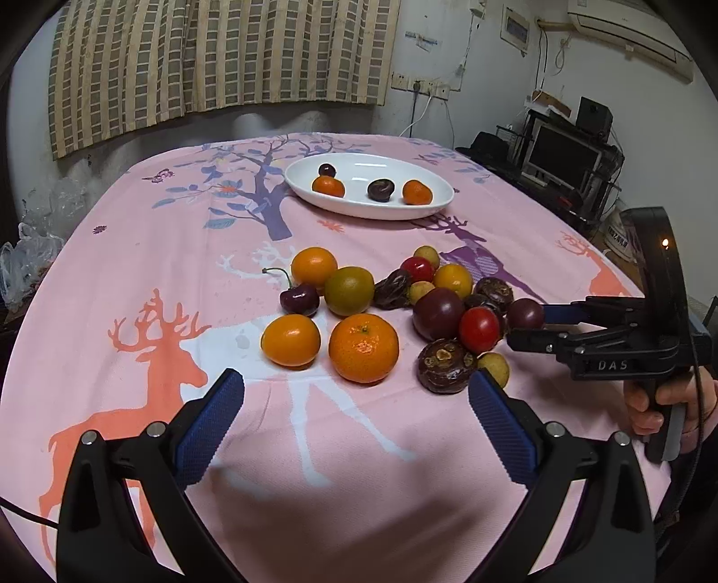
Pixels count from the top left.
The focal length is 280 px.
Q: Can you tell how far the point at (379, 312) is from the camera in cm? Tell me briefly.
A: Roughly 22.7 cm from the viewpoint.
Q: What is the depth value of the point at (410, 310) in cm? Tell me briefly.
A: Depth: 23.2 cm.
Q: Along the viewing direction, how far away is the point at (210, 304) in cm? Tell me briefly.
A: Somewhere near 20.7 cm.
